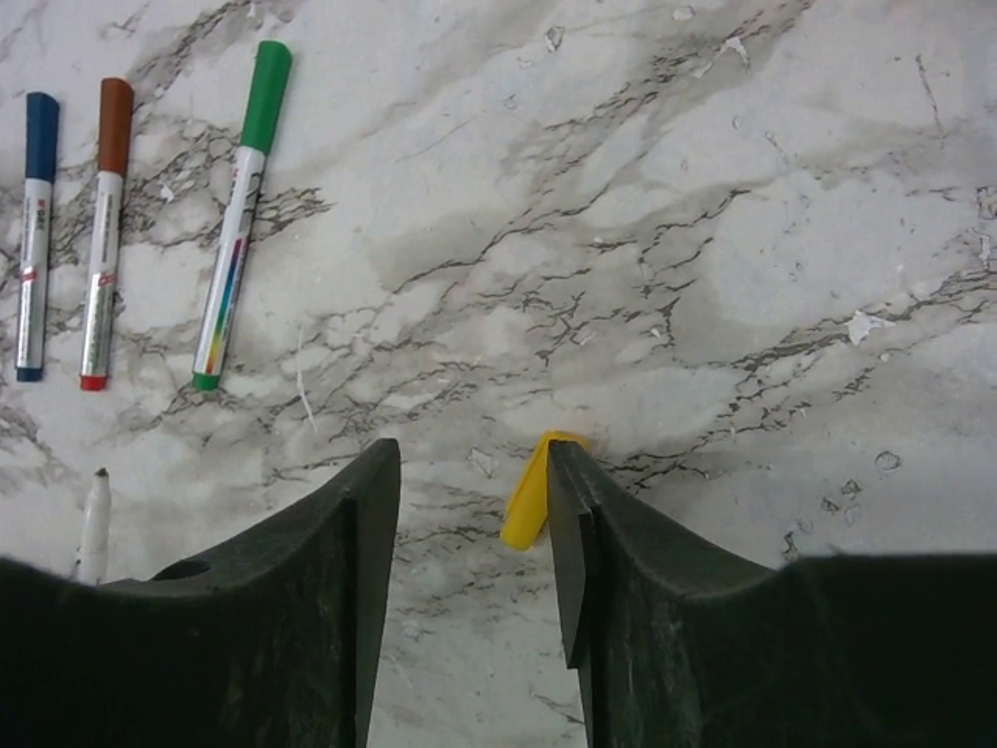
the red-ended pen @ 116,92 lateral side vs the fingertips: Left
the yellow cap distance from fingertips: 5 centimeters
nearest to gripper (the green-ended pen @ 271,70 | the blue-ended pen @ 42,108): The green-ended pen
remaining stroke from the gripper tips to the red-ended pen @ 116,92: 19 centimeters
